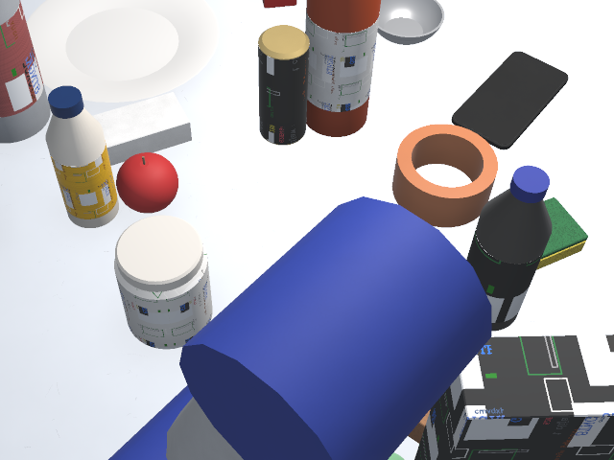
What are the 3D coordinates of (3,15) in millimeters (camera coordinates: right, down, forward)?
(-299, -211, 851)

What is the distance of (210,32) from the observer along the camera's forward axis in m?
1.072

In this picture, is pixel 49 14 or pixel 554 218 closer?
pixel 554 218

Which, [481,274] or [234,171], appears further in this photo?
[234,171]

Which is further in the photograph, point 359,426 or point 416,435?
point 416,435

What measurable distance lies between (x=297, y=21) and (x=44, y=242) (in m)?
0.445

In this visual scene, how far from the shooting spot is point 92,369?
0.798m

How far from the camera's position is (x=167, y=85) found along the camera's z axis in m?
1.011

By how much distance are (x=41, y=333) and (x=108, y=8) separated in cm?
48.2

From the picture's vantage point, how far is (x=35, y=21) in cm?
107.4

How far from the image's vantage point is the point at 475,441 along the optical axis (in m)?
0.508

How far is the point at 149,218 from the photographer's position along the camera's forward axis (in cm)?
76.8

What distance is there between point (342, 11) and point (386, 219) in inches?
19.71

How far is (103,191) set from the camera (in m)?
0.865

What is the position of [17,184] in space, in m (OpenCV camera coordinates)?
(-0.311, -0.049, 0.931)

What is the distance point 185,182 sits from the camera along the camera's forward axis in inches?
37.03

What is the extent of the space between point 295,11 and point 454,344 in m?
0.816
